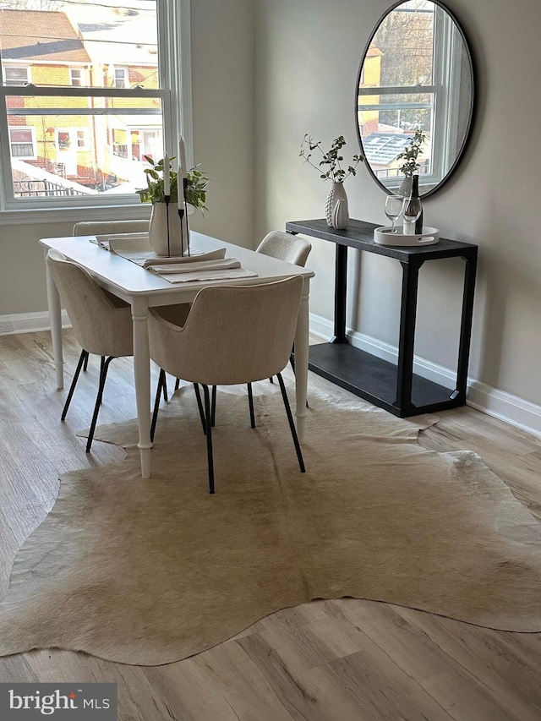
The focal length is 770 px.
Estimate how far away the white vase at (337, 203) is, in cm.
406.6
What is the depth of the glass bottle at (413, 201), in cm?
360.7
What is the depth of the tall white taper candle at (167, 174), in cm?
310.4
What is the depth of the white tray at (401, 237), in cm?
355.7
